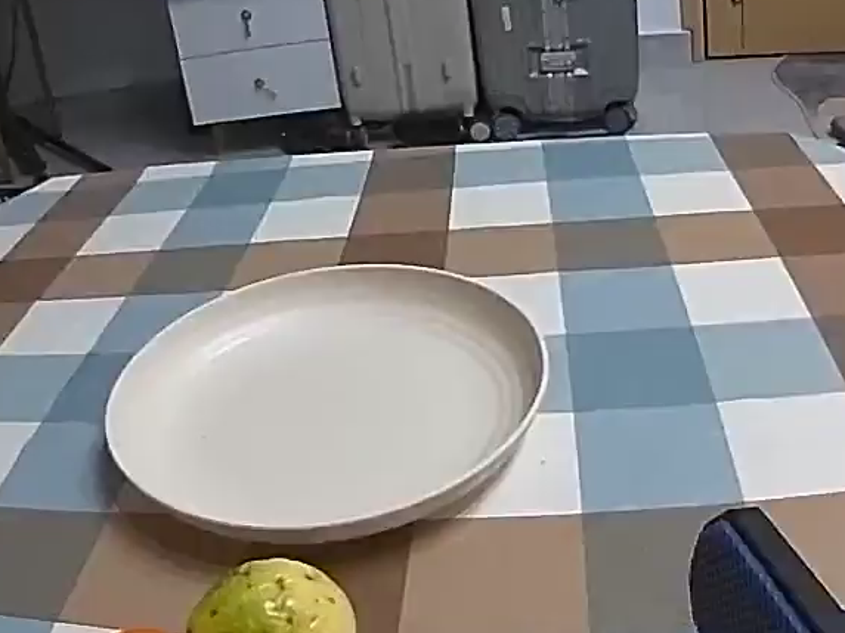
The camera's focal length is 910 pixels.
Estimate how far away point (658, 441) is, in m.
0.36
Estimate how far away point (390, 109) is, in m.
1.94
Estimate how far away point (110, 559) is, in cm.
35.0
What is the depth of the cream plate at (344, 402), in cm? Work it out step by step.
Real size ≈ 19.4 cm
Edge pixels: (108, 435), (546, 373)
Apparent size = √((546 - 108)² + (435 - 373)²) = 442 px
Distance = focal length × real size / apparent size = 910 × 19.4 / 442 = 39.9 cm
